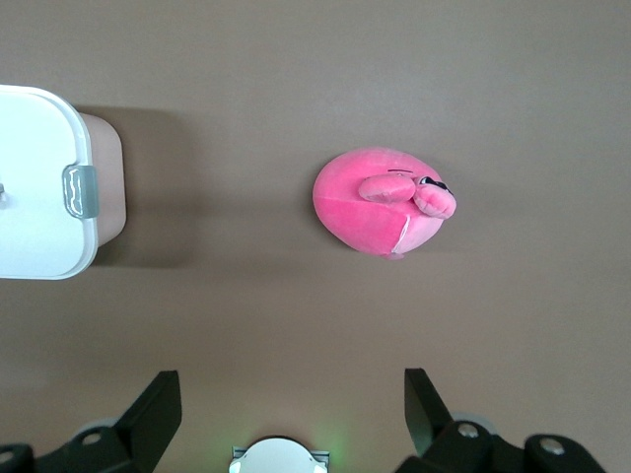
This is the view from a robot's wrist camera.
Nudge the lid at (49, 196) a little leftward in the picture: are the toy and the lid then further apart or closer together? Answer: Further apart.
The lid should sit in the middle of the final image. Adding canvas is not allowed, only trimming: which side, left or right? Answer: Right.
